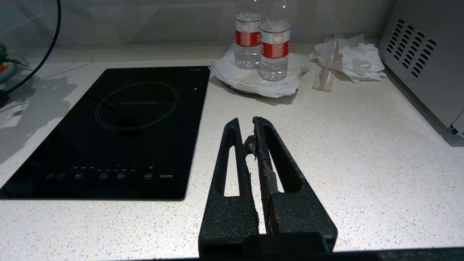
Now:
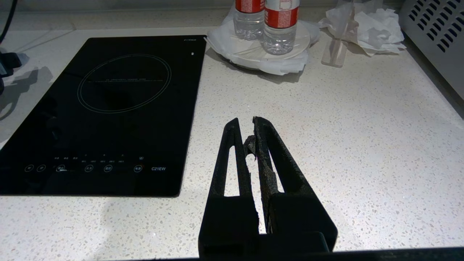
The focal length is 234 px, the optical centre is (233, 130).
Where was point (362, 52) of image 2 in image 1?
[348, 79]
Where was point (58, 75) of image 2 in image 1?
[78, 99]
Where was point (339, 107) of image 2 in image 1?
[328, 124]
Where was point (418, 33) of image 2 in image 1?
[395, 63]
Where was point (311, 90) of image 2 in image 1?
[304, 110]
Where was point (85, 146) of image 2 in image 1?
[101, 158]
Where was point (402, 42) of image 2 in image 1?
[383, 70]
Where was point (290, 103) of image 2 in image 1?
[284, 122]
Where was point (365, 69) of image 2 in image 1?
[351, 93]
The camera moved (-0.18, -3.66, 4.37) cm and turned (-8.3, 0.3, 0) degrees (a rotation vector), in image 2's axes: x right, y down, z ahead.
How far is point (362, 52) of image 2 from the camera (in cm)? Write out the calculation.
Match in image 1: (348, 79)
Lens distortion: small
Without the rotation = (348, 79) rotated by (8.3, -0.3, 0) degrees = (351, 42)
Parallax in x = 351 - 362 = -11 px
Pixels from centre = 351 - 233 = 118 px
Depth = (focal length * move right - pixels from centre * move ahead) / parallax = (234 * (-0.18) - 118 * 4.37) / (-11) = (-42.12 - 515.66) / (-11) = -557.78 / (-11) = 50.7 cm
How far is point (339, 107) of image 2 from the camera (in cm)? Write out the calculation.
Match in image 1: (328, 124)
Lens distortion: small
Without the rotation = (328, 124) rotated by (8.3, -0.3, 0) degrees = (328, 90)
Parallax in y = 90 - 107 = -17 px
Pixels from centre = 90 - 130 = -40 px
Depth = (focal length * move down - pixels from centre * move ahead) / parallax = (234 * (-3.66) - (-40) * 4.37) / (-17) = (-856.44 - (-174.8)) / (-17) = -681.64 / (-17) = 40.1 cm
